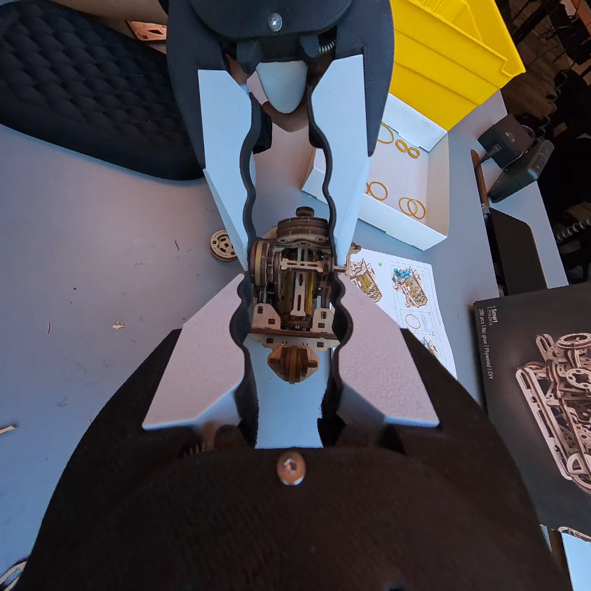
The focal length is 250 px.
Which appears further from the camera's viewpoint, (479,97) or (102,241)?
(479,97)

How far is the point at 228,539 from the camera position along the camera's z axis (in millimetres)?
41

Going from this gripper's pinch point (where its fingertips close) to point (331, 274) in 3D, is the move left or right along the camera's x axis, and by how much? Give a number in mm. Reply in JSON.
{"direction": "right", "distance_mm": 23}

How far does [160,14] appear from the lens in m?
0.20

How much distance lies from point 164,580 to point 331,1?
17.7cm

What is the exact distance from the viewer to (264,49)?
0.11m

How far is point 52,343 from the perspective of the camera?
0.513 ft

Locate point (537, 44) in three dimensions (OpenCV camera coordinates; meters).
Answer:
(3.040, -3.156, 3.114)

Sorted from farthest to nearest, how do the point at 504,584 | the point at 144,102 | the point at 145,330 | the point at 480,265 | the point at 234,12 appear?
1. the point at 480,265
2. the point at 144,102
3. the point at 145,330
4. the point at 234,12
5. the point at 504,584

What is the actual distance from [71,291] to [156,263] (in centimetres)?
5.4

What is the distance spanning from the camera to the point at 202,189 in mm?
225

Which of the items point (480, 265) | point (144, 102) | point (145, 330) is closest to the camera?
point (145, 330)

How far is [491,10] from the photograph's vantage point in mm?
365

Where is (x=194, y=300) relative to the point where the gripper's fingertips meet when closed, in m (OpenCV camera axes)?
(-0.077, 0.017, 0.041)

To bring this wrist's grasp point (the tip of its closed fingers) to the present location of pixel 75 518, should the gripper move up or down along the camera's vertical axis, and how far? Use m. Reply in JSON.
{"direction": "down", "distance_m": 0.055}

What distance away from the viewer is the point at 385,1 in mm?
102

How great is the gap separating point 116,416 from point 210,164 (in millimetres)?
117

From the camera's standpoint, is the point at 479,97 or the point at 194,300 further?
the point at 479,97

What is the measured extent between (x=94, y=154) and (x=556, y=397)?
1.428 ft

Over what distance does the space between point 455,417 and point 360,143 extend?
121 millimetres

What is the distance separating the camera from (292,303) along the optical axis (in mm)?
165

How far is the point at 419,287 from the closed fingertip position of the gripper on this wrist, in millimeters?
193

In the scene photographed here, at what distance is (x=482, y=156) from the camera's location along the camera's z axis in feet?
1.42

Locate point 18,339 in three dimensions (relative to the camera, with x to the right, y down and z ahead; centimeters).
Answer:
(-16.9, 2.7, 15.1)

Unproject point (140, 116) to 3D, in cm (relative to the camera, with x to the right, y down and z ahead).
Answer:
(-12.7, -14.7, 20.4)

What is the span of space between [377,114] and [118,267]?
0.19 m

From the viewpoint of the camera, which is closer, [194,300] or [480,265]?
[194,300]
